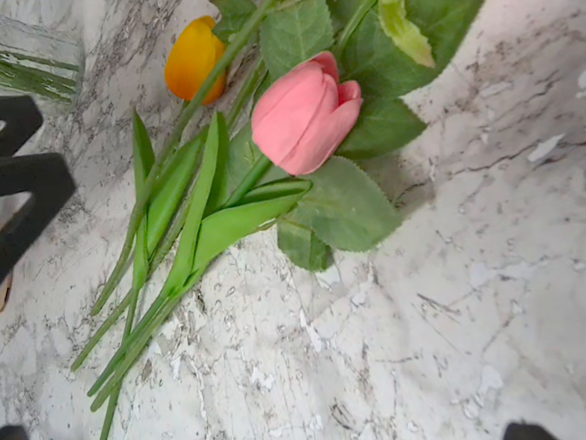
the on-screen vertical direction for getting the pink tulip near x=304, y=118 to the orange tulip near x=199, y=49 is up
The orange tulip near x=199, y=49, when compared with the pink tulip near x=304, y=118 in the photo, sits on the left.
